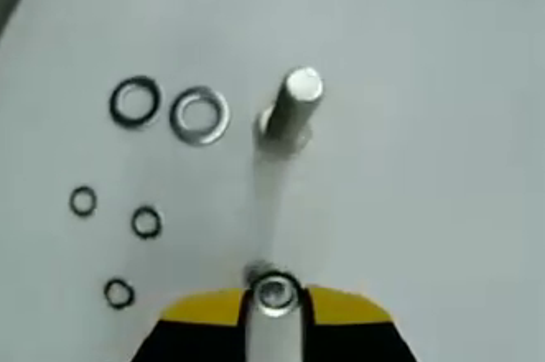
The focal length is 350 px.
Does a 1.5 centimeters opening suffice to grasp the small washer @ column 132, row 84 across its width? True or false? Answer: false
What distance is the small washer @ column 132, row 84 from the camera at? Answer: 20.6 centimeters
